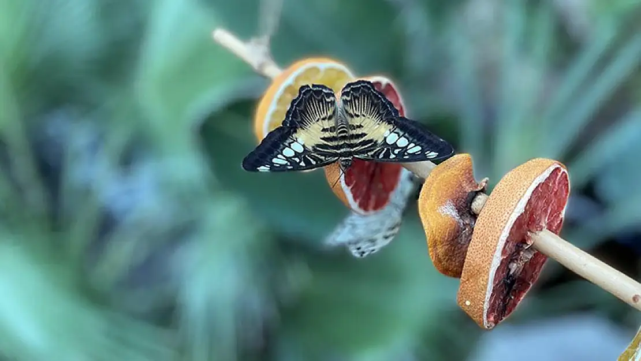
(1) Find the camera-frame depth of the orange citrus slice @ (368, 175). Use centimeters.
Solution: Looks like 40.0 cm.
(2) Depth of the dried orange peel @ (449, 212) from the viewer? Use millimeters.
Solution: Roughly 341 mm.
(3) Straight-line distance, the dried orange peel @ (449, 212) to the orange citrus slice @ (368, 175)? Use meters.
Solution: ~0.067 m
